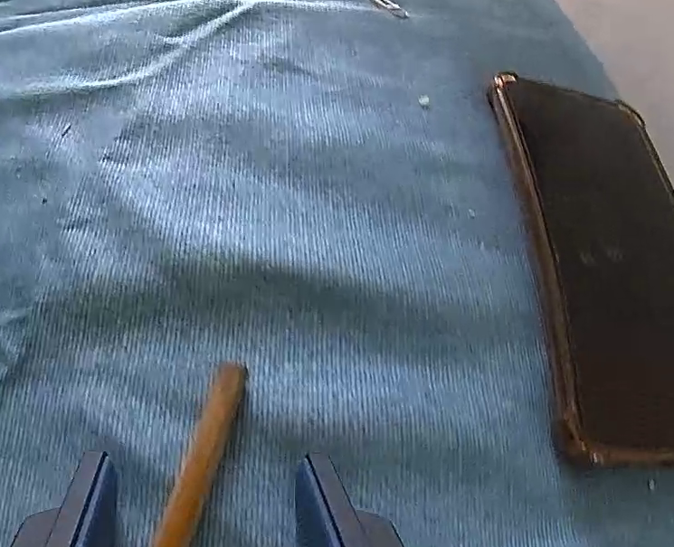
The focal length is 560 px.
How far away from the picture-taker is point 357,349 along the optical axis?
0.482 ft

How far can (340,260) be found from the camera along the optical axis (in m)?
0.162

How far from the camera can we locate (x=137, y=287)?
0.145 meters

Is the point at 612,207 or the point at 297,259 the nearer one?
the point at 297,259

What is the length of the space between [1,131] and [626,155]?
0.806 feet

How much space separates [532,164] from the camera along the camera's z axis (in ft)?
0.638

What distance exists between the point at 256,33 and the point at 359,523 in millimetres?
203

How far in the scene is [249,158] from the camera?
179 mm

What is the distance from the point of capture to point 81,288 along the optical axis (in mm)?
141

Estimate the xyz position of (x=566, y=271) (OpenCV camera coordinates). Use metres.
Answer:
(0.075, -0.002, 0.169)

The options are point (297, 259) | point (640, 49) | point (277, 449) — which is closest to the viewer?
point (277, 449)

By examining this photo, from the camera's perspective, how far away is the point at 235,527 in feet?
0.378

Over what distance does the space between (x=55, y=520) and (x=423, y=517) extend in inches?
3.33

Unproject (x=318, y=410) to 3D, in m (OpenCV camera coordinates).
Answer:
(-0.004, 0.034, 0.135)

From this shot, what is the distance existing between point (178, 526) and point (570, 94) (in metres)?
0.227

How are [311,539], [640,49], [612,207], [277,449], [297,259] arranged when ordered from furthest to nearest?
[640,49] > [612,207] > [297,259] > [277,449] > [311,539]

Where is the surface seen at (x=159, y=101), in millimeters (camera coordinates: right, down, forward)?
(-62, -65, 191)

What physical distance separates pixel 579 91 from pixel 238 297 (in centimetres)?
18.5

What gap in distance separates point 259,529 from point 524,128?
0.172 metres

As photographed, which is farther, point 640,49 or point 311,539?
point 640,49

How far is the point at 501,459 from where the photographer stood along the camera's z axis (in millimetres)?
137

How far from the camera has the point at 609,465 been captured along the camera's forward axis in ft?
0.453

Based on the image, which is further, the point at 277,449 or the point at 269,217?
the point at 269,217
